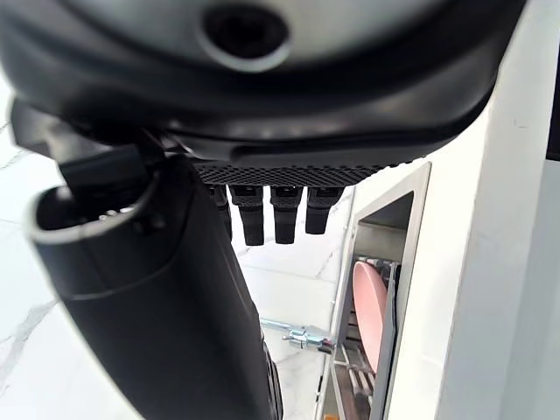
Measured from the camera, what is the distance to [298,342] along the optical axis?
60.9 cm

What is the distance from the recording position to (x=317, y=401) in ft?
1.946

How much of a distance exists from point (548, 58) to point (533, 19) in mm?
30

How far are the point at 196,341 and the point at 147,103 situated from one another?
0.161 ft

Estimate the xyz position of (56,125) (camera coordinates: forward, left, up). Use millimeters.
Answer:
(49, 42, 18)

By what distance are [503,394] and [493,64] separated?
16.6 cm

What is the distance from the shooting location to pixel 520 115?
5.55 inches

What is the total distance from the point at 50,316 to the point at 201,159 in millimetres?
768

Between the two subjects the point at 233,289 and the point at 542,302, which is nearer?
the point at 233,289

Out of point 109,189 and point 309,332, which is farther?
point 309,332

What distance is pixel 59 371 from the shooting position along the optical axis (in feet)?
1.928

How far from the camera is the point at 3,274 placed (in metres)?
0.591

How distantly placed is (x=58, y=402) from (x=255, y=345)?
79.1 cm

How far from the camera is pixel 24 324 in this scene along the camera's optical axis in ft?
1.930

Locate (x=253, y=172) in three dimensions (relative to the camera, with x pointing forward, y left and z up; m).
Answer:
(0.088, 0.009, 0.016)

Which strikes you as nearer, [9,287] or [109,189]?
[109,189]

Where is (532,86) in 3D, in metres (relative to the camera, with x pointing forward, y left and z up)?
(0.142, -0.139, 0.073)

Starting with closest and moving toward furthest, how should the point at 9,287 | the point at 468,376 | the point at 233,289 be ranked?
the point at 233,289
the point at 468,376
the point at 9,287

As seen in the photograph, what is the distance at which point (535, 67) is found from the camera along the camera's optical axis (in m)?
0.142

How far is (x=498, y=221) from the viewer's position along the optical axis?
0.137 meters

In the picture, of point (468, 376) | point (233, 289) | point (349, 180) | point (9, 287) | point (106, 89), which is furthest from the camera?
point (9, 287)

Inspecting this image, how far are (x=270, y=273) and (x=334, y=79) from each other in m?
0.626

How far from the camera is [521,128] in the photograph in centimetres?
14.0
